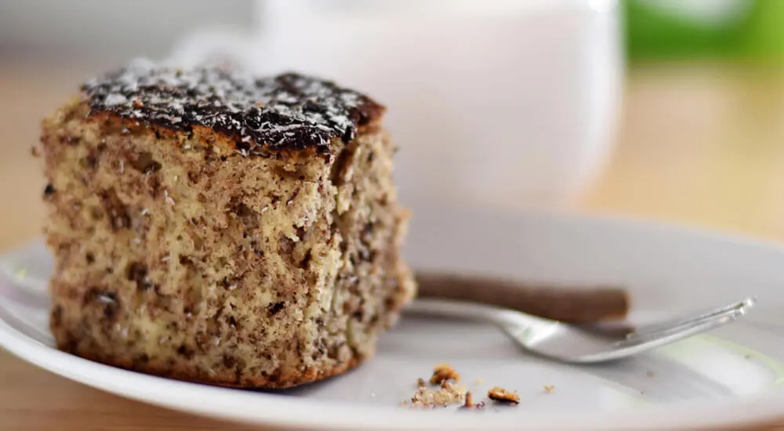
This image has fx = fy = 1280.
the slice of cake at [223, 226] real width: 55 mm
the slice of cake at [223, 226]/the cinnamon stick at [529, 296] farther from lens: the cinnamon stick
